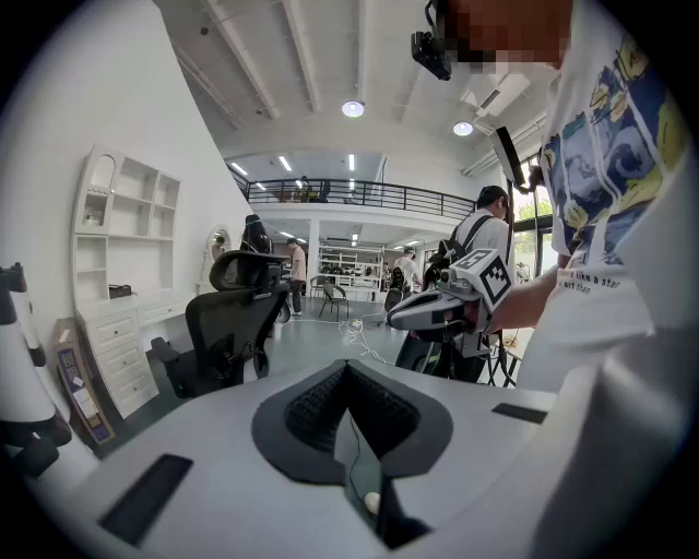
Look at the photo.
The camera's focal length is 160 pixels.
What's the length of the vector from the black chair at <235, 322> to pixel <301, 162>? 669.2 cm
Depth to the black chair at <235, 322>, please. 60.4 cm
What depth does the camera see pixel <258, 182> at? 484.1 cm
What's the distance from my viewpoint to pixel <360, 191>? 484.9 cm
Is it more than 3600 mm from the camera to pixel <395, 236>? yes
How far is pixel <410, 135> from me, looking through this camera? 415.9 cm
